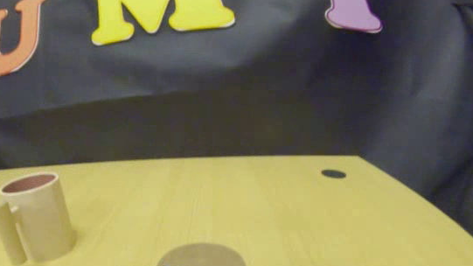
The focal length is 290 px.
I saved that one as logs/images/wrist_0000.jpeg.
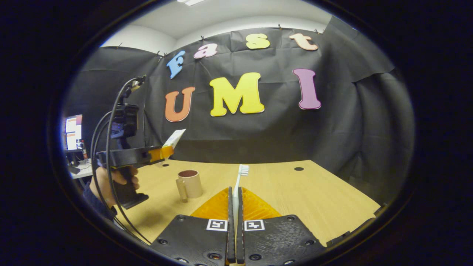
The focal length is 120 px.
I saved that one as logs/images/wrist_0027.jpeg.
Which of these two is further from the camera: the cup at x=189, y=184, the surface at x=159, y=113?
The surface at x=159, y=113.
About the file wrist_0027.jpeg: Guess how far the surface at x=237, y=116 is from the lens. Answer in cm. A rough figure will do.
About 75 centimetres from the camera.
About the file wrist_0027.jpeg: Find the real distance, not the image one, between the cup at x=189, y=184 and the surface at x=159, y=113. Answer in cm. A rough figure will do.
Roughly 90 centimetres in a straight line.
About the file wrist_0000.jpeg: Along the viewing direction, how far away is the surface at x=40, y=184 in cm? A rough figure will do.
Looks like 27 centimetres.
